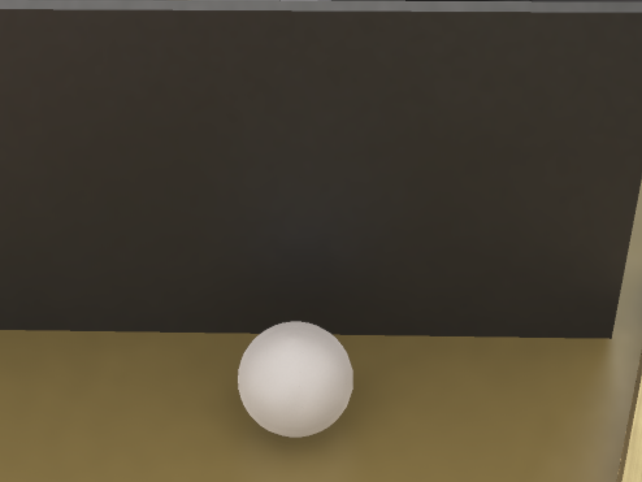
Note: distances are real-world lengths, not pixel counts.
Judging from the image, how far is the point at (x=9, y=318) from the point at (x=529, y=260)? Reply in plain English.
About 24.4 cm.

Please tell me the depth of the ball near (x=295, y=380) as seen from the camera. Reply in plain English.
I'd say 52.8 cm.

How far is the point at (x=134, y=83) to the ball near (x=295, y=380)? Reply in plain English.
roughly 13.7 cm

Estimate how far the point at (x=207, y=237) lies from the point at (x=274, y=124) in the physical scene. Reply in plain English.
6.8 cm

